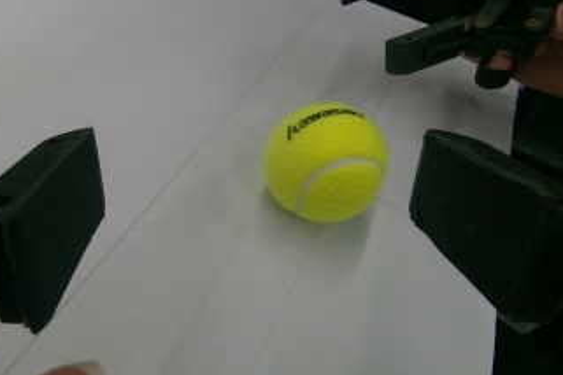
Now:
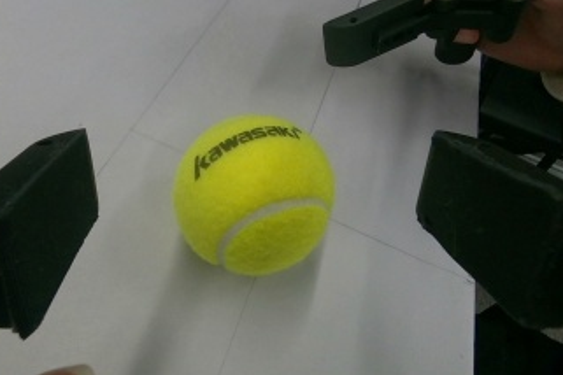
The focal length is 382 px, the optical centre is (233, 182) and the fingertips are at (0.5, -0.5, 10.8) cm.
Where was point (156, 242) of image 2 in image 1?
[243, 198]
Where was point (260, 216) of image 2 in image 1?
[335, 166]
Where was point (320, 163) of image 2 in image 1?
[378, 137]
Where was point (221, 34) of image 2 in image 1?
[295, 54]
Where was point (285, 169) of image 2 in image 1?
[354, 135]
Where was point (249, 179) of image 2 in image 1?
[328, 140]
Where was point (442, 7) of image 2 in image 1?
[478, 33]
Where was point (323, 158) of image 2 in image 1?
[381, 135]
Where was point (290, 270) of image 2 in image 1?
[349, 222]
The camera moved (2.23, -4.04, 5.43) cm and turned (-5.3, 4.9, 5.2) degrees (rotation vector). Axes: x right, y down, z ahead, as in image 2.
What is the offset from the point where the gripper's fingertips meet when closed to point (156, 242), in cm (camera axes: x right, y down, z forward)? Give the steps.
Same point in image 1: (243, 198)
Lens distortion: small
Corrected for the turn = (243, 198) rotated by (5.3, -4.9, -5.2) degrees = (210, 163)
Parallax in y = 163 - 242 = -79 px
Pixels from centre = 163 - 182 = -19 px
Depth = (focal length * move down - pixels from centre * move ahead) / parallax = (382 * (-4.04) - (-19) * 5.43) / (-79) = (-1543.28 - (-103.17)) / (-79) = -1440.11 / (-79) = 18.2 cm
Right of the camera = (x - centre x) * depth / focal length = (156 - 233) * 18.2 / 382 = -3.7 cm
Down from the camera = (y - centre y) * depth / focal length = (242 - 182) * 18.2 / 382 = 2.9 cm
From the fingertips = (right, down, depth) - fingertips = (-3.7, 2.9, 18.2) - (0.5, -0.5, 10.8) = (-4.2, 3.4, 7.4) cm
Would the fingertips close on that exact spot? no
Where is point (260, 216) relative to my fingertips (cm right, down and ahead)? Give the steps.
Same point in image 1: (335, 166)
Lens distortion: small
Corrected for the turn = (335, 166) rotated by (5.3, -4.9, -5.2) degrees = (298, 123)
Parallax in y = 123 - 216 = -93 px
Pixels from centre = 123 - 182 = -59 px
Depth = (focal length * move down - pixels from centre * move ahead) / parallax = (382 * (-4.04) - (-59) * 5.43) / (-93) = (-1543.28 - (-320.37)) / (-93) = -1222.91 / (-93) = 13.1 cm
Right of the camera = (x - centre x) * depth / focal length = (260 - 233) * 13.1 / 382 = 0.9 cm
Down from the camera = (y - centre y) * depth / focal length = (216 - 182) * 13.1 / 382 = 1.2 cm
From the fingertips = (right, down, depth) - fingertips = (0.9, 1.2, 13.1) - (0.5, -0.5, 10.8) = (0.4, 1.7, 2.3) cm
Would the fingertips close on that exact spot? no
